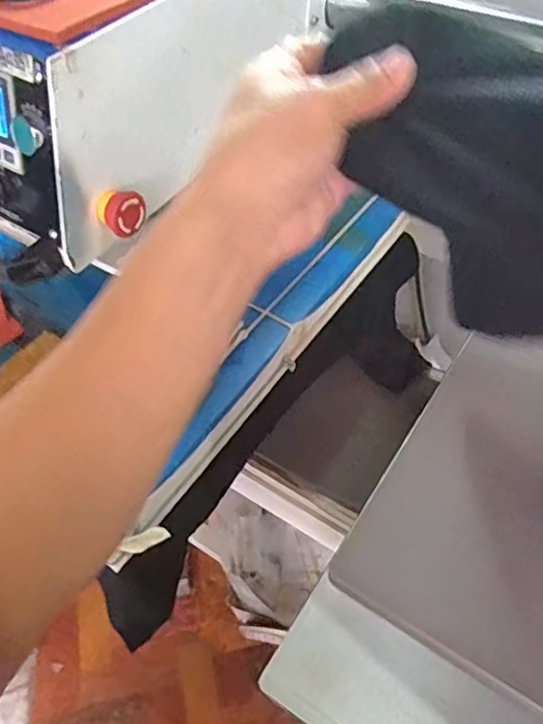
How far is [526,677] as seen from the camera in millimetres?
524

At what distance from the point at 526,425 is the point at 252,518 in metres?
0.629

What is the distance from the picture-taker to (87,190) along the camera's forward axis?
484mm

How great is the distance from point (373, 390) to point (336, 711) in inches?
15.19

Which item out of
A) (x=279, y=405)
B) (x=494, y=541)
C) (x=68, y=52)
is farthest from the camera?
(x=279, y=405)

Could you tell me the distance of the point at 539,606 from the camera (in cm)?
55.9

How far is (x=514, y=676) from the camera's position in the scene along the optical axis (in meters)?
0.525

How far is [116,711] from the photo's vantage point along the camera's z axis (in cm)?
132.1

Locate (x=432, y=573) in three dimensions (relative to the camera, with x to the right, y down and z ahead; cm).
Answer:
(15.5, 20.3, 57.6)

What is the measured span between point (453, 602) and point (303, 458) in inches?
9.27

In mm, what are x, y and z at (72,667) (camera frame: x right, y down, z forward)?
(-448, 689, 1362)

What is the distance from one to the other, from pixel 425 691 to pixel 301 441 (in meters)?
0.304

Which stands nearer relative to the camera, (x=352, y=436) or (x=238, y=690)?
(x=352, y=436)

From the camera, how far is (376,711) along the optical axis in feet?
1.637

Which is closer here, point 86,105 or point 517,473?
point 86,105

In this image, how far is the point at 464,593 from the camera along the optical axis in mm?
567

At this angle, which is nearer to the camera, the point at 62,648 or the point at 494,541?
the point at 494,541

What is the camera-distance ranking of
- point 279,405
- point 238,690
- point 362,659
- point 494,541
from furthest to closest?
point 238,690 → point 279,405 → point 494,541 → point 362,659

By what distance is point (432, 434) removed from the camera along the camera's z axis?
2.131 ft

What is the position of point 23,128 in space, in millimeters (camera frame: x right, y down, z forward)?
(-181, -171, 442)

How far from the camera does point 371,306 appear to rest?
0.835 meters

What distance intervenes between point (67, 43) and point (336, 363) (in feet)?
1.582

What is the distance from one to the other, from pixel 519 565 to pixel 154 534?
35.3cm
